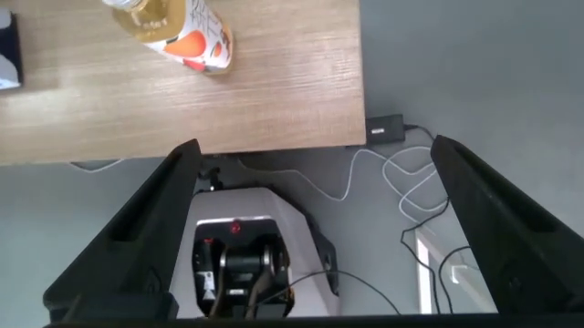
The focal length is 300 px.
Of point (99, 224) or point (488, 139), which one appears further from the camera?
point (99, 224)

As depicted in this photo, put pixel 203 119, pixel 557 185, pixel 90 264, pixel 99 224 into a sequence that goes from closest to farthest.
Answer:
pixel 90 264 → pixel 203 119 → pixel 557 185 → pixel 99 224

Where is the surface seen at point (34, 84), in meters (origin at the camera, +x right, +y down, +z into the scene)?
(-0.381, -0.119, 0.434)

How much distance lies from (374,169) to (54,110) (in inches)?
35.68

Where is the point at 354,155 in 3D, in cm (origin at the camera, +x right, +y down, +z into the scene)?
(22.1, -3.3, 107.9)

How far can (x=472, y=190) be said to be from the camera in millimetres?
96

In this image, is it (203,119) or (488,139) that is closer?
(203,119)

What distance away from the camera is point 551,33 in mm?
974

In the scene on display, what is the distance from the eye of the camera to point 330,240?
1.09 m

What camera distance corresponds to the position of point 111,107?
412 millimetres

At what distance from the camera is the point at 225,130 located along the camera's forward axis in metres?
0.39

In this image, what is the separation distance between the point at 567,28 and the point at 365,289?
109.5 centimetres

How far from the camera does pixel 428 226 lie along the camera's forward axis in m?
1.04

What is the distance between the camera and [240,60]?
0.38 metres

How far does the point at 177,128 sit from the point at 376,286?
94.6cm

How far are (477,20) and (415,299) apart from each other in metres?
0.98

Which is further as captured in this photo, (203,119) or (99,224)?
(99,224)

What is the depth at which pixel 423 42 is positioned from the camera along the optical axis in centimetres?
103.4

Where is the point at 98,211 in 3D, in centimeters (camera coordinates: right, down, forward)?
(-81.6, 19.8, 124.2)

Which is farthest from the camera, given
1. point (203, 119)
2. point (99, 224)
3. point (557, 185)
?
point (99, 224)

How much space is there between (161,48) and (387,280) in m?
1.04

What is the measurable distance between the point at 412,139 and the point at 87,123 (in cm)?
94.5

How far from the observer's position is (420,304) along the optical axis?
3.439 ft
